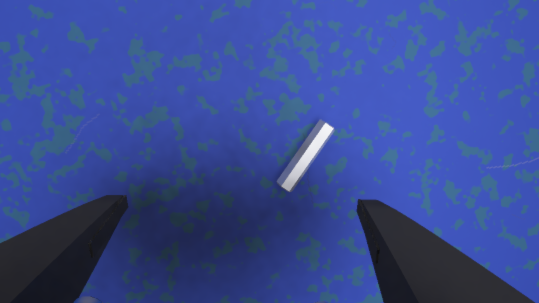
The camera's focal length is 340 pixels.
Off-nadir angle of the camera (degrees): 11
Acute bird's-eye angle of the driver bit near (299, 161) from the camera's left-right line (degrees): 55
